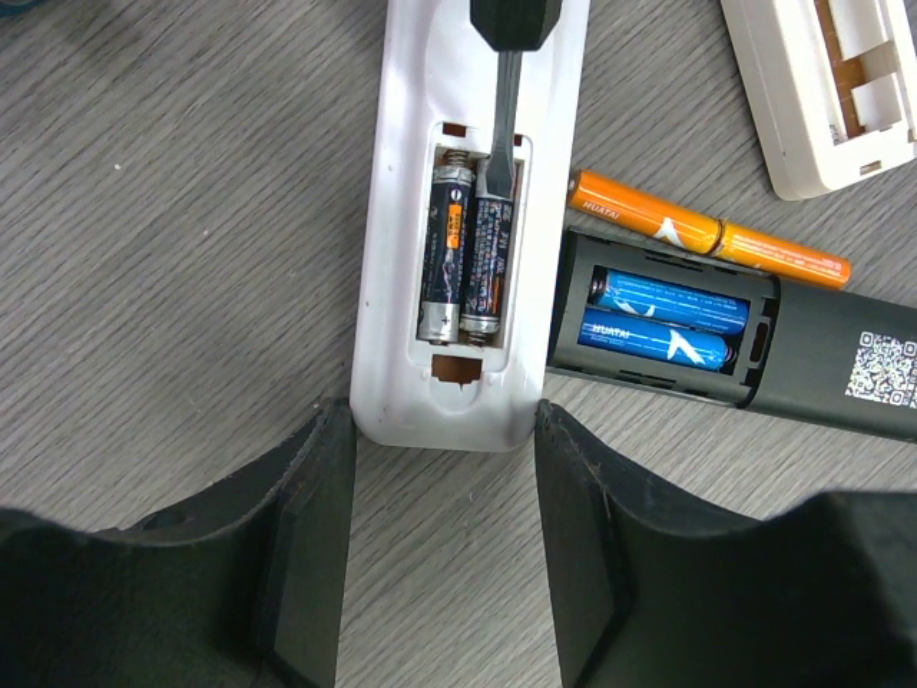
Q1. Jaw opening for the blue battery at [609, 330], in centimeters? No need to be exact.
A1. 1

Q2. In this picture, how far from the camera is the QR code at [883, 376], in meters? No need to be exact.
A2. 0.16

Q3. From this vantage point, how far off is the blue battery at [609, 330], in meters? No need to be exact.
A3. 0.15

